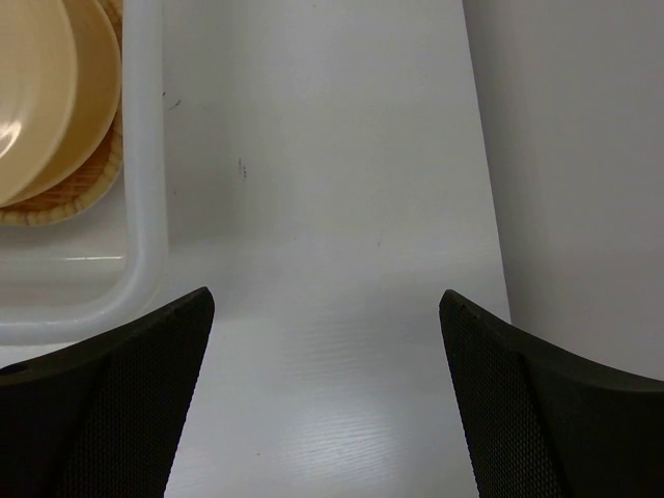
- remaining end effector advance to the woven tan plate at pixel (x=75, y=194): 13 cm
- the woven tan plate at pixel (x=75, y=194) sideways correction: 18 cm left
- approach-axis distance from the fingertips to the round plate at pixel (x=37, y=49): 16 cm
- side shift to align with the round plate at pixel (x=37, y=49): 17 cm left
